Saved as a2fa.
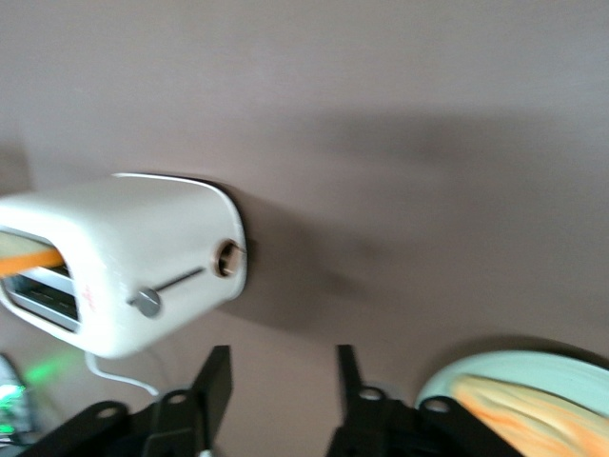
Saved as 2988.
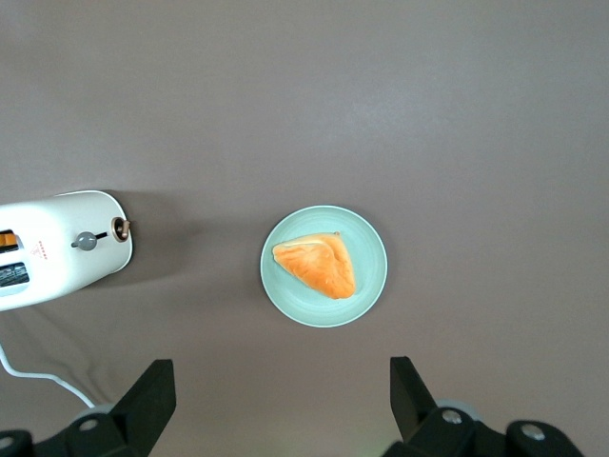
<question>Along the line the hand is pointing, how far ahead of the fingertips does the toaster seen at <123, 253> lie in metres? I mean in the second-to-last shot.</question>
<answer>0.126 m</answer>
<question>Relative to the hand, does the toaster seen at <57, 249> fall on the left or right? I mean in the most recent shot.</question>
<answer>Left</answer>
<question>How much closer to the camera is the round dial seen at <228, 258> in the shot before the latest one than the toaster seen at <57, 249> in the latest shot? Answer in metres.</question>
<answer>0.077 m</answer>
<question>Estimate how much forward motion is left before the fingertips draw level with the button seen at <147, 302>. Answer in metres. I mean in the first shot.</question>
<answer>0.118 m</answer>
